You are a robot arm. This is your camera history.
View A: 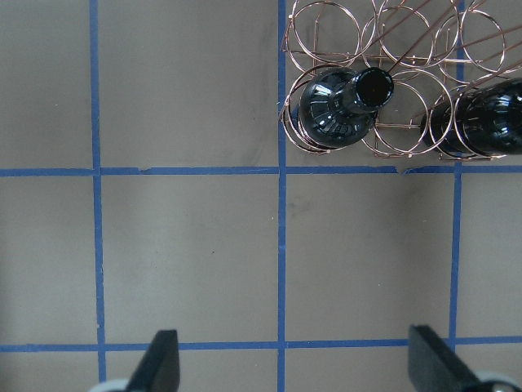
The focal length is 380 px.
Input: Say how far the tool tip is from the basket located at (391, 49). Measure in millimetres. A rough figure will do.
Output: Estimated at 448 millimetres.
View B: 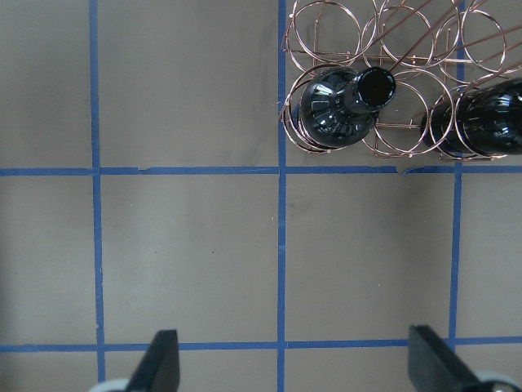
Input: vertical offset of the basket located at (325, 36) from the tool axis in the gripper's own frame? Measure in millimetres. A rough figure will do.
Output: Just 234 millimetres up.
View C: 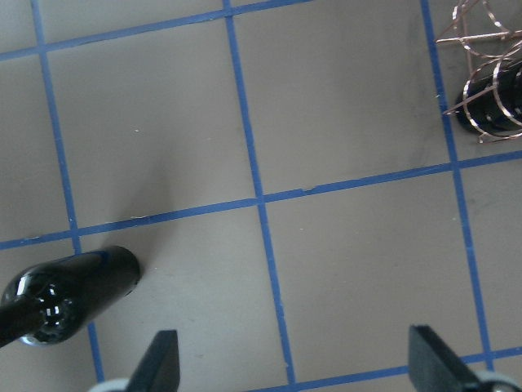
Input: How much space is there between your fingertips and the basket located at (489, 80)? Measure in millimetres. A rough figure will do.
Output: I estimate 400 millimetres.
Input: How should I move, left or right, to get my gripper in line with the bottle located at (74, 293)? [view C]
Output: I'd say left.
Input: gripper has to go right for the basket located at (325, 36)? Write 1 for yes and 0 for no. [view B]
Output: 1
